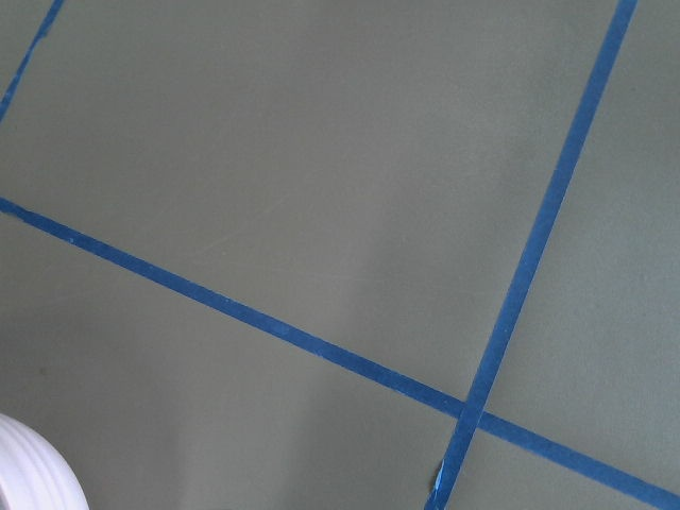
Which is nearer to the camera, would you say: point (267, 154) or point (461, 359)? point (461, 359)
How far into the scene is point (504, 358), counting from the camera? 27.3 centimetres
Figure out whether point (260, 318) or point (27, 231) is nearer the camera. point (260, 318)
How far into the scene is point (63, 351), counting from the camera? 32.8 centimetres
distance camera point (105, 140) 35.4 centimetres
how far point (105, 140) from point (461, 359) 28.7 centimetres
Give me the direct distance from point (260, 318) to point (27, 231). 19.0 centimetres
